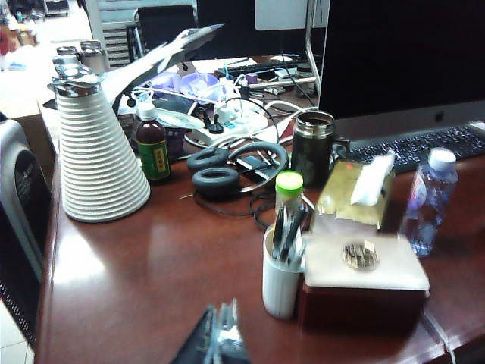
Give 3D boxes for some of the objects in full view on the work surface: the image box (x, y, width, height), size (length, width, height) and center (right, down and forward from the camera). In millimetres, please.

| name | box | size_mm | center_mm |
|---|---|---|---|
| white pen holder | [262, 225, 39, 94] | [78, 33, 100] | [41, 136, 471] |

